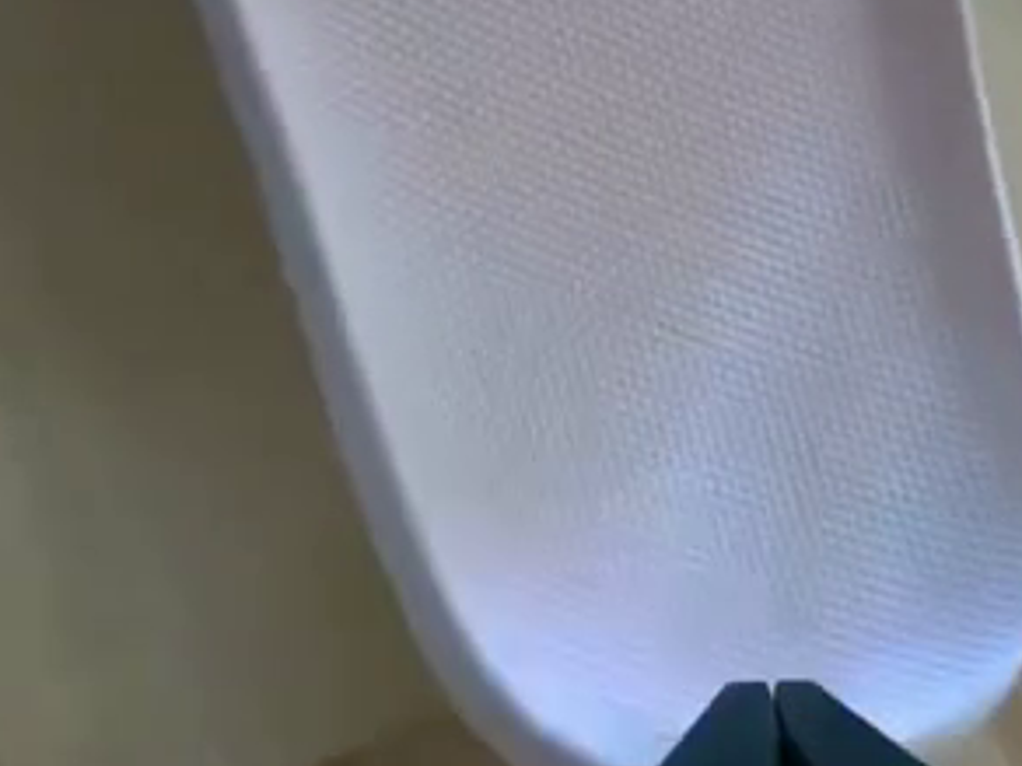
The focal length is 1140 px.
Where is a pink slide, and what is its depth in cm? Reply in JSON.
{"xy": [656, 323], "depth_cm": 13.5}
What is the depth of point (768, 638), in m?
0.136
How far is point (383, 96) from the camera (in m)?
0.128
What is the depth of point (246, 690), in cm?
13.2
